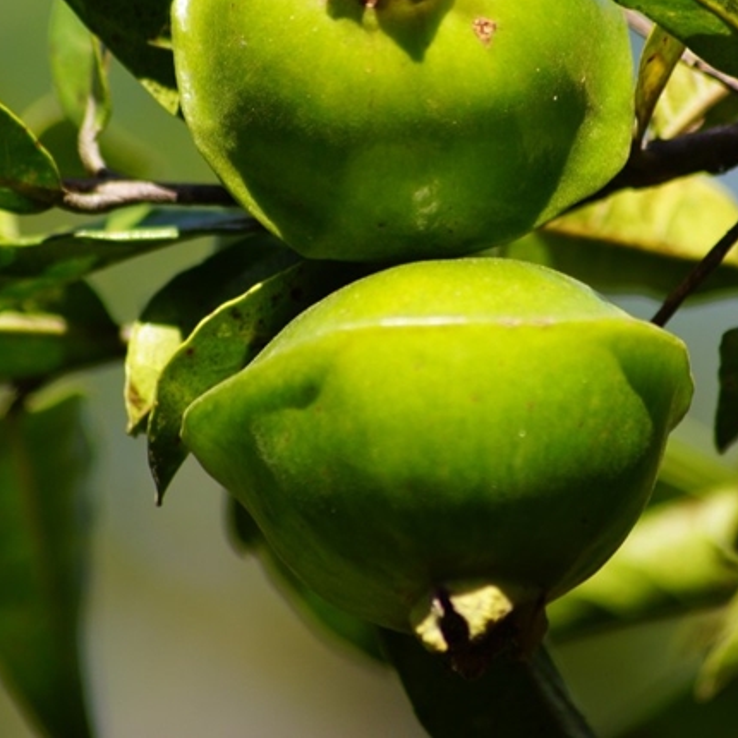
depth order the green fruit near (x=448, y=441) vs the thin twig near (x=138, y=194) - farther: thin twig
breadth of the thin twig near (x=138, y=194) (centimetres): 0.3
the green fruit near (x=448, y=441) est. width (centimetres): 5.0
